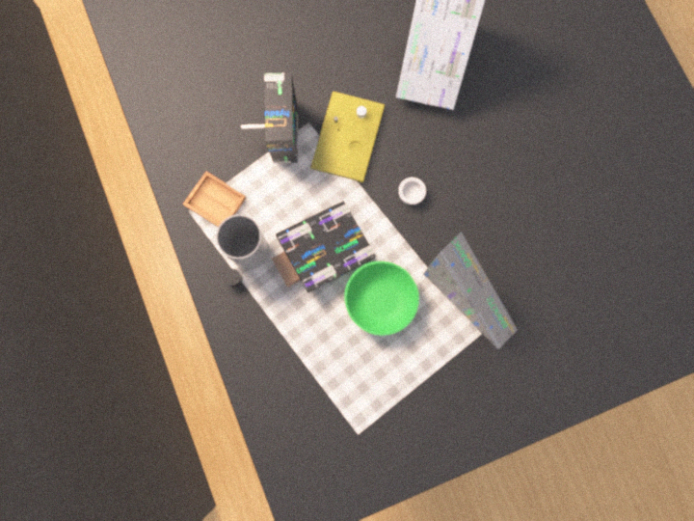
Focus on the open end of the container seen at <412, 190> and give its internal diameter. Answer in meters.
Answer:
0.03
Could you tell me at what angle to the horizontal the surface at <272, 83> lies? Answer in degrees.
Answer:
0
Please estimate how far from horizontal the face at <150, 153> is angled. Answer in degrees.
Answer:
0
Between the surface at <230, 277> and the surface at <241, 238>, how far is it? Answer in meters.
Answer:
0.06
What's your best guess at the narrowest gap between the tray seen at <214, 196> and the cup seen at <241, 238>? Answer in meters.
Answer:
0.02
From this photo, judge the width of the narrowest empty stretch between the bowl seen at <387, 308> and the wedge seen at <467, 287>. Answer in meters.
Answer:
0.02
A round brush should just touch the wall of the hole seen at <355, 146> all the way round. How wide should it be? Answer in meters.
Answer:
0.02
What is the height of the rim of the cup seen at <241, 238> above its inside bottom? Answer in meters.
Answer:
0.09
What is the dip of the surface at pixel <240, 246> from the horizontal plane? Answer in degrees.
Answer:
0
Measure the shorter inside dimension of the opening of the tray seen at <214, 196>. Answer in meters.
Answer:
0.05
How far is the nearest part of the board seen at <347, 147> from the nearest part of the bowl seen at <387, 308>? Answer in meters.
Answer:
0.13
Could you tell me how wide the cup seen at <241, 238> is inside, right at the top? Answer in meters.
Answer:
0.06
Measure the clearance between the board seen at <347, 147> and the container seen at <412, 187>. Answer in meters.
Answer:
0.06
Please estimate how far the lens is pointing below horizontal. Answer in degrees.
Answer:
80
